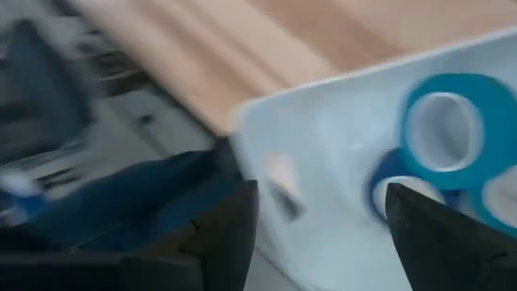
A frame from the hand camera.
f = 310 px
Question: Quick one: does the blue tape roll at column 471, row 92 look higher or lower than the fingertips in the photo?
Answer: Higher.

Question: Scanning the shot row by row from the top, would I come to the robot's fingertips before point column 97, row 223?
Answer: Yes.

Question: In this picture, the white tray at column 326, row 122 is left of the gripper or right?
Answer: Right.

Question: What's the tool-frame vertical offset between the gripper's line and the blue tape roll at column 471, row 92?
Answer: Up by 2.5 cm.

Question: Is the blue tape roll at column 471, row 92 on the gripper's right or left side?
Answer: Right.

